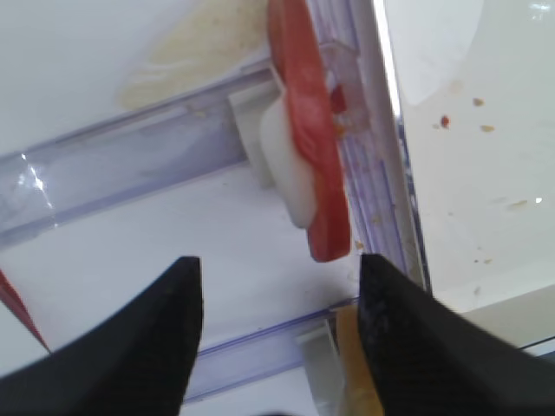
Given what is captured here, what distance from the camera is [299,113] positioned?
11.9 cm

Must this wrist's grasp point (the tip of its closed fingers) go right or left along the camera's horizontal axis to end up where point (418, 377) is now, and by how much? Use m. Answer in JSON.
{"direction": "right", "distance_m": 0.024}

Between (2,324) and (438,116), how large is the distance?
0.733 ft

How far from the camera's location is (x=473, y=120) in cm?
18.2

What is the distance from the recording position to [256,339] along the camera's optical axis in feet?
0.77

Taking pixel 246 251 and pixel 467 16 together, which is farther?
pixel 246 251

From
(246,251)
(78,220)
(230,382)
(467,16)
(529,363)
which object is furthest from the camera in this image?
(230,382)

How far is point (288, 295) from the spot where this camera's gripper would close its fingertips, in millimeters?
104

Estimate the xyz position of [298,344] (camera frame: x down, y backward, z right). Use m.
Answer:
(0.088, -0.239, 0.011)

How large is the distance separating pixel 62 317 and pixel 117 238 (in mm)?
55

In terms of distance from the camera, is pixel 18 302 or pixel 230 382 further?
pixel 230 382

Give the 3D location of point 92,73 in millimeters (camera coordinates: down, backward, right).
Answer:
(-41, -153, -67)

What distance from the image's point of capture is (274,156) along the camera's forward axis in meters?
0.12

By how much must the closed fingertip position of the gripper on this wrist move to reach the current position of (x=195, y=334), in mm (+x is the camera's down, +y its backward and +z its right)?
(10, 10, -23)

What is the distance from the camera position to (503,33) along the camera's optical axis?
165 millimetres

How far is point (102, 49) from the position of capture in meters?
0.15

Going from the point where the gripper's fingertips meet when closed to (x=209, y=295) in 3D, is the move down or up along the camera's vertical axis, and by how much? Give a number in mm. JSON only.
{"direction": "down", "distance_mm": 26}

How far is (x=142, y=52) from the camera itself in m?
0.15

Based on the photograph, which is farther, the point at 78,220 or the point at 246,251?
the point at 246,251

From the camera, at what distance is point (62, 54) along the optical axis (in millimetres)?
149

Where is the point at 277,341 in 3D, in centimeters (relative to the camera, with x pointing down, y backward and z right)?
(8.6, -23.8, 0.0)

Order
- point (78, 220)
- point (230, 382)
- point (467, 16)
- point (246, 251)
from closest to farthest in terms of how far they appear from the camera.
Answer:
point (467, 16)
point (78, 220)
point (246, 251)
point (230, 382)

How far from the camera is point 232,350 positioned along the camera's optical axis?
23.6 cm

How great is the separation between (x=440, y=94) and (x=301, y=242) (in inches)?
3.55

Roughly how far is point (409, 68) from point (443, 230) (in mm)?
86

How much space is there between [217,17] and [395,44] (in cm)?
6.7

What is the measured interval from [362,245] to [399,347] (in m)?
0.12
